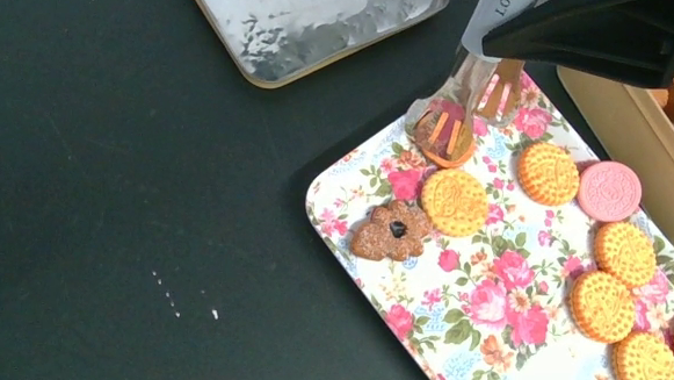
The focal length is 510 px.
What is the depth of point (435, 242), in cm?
33.2
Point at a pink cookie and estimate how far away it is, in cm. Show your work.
Pixel: (608, 195)
Edge pixels: (579, 191), (640, 191)
Span in the image = 640 - 579 = 61 px
True span ≈ 4.5 cm
Distance = focal length * true span / span in the image = 510 * 4.5 / 61 = 37.6 cm
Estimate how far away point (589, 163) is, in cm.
37.7
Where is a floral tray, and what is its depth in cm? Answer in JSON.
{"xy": [469, 300], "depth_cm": 32.6}
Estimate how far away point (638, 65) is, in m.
0.192
